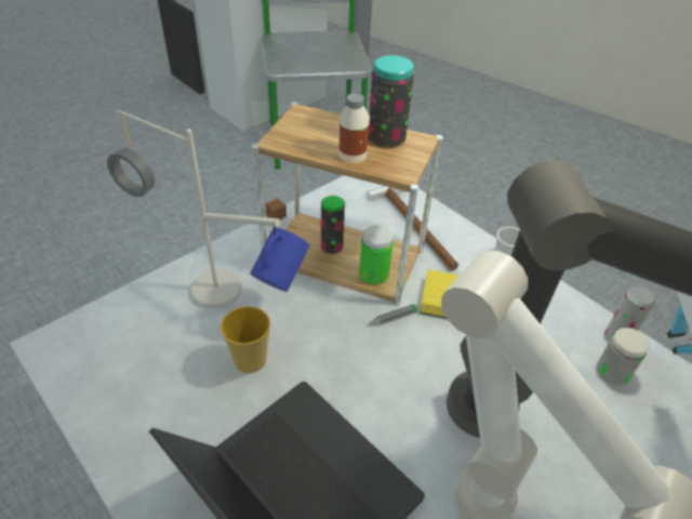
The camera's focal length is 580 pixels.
(1) closer one? the cup located at x=247, y=331 / pixel x=357, y=469
(A) the cup located at x=247, y=331
(B) pixel x=357, y=469
Solution: B
(2) Estimate how far from the lens the jar located at x=622, y=356 is.
(A) 1.046 m
(B) 1.772 m
Solution: A
(3) Compared with pixel x=508, y=237, is the laptop located at x=294, y=466 farther from the camera?
(A) Yes
(B) No
Solution: B
(4) Nearer to camera: pixel x=317, y=504, or pixel x=444, y=253?
(A) pixel x=444, y=253
(B) pixel x=317, y=504
Solution: B
(5) Measure how much further back pixel x=650, y=328 is relative to pixel x=302, y=268.
(A) 7.511 m
(B) 0.747 m
(C) 1.612 m
(D) 3.479 m
Solution: B
(6) How far is pixel x=583, y=229 from me, looking through this camera?
(A) 1.365 m
(B) 0.174 m
(C) 0.686 m
(D) 0.345 m
Solution: C
(7) In three-dimensional space, how far apart are pixel x=650, y=328 and the laptop located at x=294, y=466?
(A) 1.580 m
(B) 0.657 m
(C) 1.019 m
Solution: A
